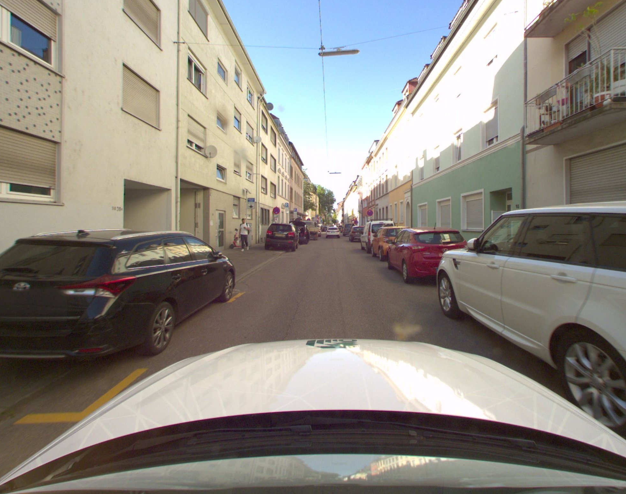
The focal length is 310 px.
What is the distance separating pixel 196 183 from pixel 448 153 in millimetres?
12385

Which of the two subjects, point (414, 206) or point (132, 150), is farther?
point (414, 206)

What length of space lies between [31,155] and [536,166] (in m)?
12.5

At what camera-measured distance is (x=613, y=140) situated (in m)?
6.15

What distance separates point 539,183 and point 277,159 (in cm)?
2843

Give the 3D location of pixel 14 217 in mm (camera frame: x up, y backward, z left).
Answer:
(568, -6111, 5603)

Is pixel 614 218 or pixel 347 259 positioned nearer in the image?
pixel 614 218

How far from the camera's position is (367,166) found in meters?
48.9

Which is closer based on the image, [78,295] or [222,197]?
[78,295]

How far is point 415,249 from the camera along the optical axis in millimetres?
7891

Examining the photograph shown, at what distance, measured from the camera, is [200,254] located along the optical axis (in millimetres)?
5299

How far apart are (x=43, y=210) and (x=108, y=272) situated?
4948mm

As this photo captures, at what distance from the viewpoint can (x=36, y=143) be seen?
6.52 metres

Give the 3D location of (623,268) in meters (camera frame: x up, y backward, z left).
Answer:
(-0.15, -2.08, -2.17)

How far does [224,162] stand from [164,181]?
659cm

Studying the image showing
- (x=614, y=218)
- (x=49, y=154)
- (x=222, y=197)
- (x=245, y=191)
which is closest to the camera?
(x=614, y=218)

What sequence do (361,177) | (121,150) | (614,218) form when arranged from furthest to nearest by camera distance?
(361,177), (121,150), (614,218)

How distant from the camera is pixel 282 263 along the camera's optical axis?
12.9m

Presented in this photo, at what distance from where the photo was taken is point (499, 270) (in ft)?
11.3

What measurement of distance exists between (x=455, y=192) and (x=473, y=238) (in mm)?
11807

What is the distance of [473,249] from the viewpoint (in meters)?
4.16

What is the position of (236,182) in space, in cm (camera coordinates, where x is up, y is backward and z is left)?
(405, -1960, 479)

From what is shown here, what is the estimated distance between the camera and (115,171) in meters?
8.70
